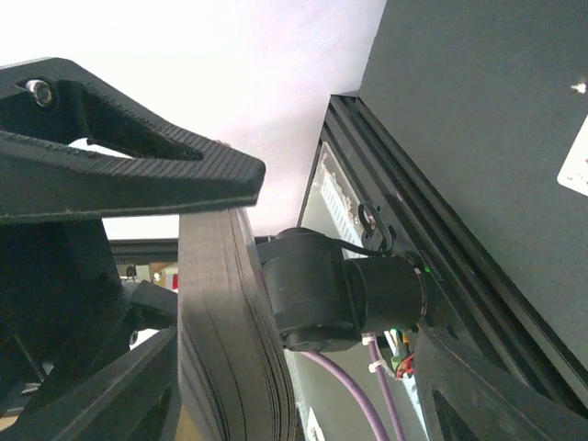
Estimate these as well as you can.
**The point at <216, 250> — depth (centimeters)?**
6.8

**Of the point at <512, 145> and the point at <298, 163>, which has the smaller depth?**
point at <512, 145>

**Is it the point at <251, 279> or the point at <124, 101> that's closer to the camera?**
point at <251, 279>

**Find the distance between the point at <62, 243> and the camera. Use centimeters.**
11.8

